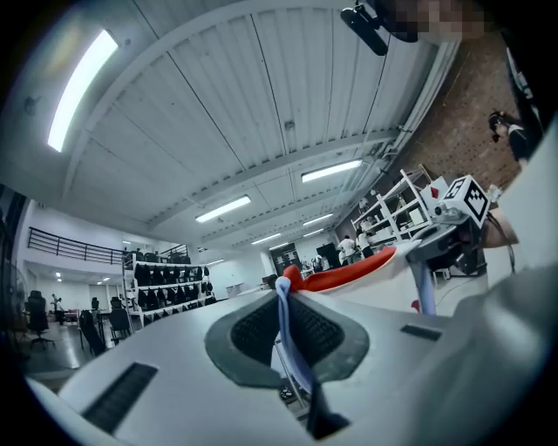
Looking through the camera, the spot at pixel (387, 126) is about 1.8 m away.
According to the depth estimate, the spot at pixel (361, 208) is 3.7 m from the camera.
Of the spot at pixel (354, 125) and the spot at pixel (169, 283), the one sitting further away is the spot at pixel (169, 283).
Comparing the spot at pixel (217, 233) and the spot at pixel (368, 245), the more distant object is the spot at pixel (217, 233).
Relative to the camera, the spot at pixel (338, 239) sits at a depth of 5.4 m.
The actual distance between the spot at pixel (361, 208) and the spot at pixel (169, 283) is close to 5.3 m.
